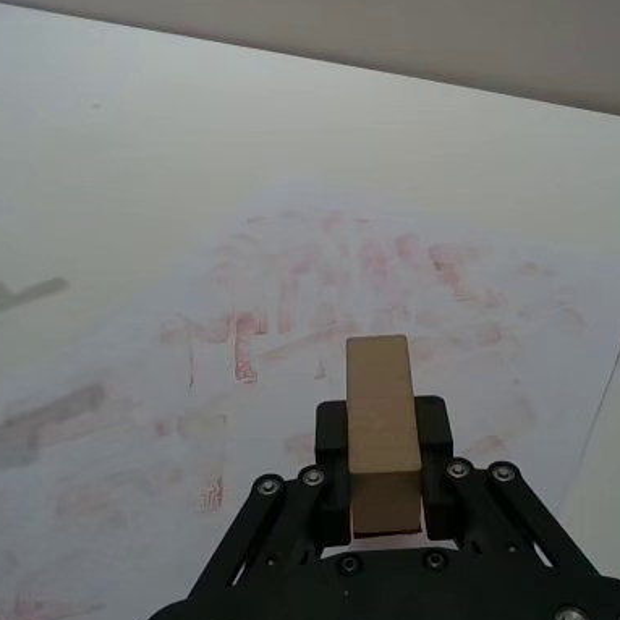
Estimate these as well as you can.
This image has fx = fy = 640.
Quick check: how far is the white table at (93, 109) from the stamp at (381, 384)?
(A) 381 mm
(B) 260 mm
A
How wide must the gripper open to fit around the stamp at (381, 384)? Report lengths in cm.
1.8 cm
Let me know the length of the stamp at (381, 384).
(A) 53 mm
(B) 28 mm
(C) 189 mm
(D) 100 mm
A
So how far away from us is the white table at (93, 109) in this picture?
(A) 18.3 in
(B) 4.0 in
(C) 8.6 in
A
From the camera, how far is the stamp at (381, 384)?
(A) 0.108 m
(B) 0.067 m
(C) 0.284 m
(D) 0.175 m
D
